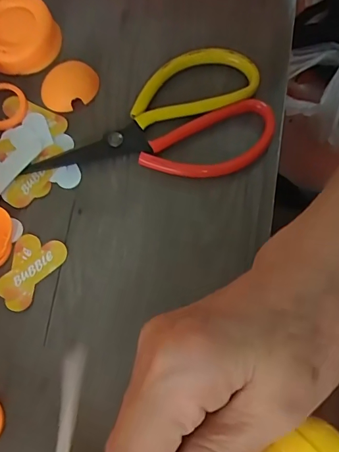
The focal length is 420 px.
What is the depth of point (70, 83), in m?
0.301
